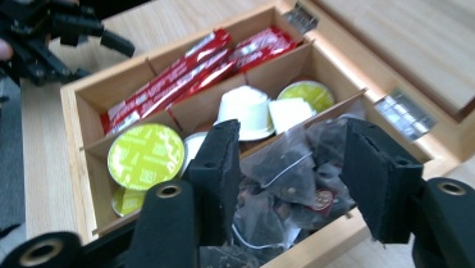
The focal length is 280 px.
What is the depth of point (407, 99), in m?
0.197
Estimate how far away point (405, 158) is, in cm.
7.5
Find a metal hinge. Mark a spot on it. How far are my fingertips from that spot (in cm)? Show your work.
Where the fingertips would meet: pixel (290, 136), depth ≈ 11.2 cm
Metal hinge: pixel (400, 110), depth ≈ 19.9 cm
Ahead = object depth − fingertip depth = 19.9 − 11.2 = 8.7 cm
Right of the fingertips ≈ 8.6 cm
Down from the fingertips ≈ -1.3 cm
Distance = √(ahead² + right² + down²) = √(8.7² + 8.6² + (-1.3)²) = 12.3 cm
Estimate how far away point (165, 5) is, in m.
0.439
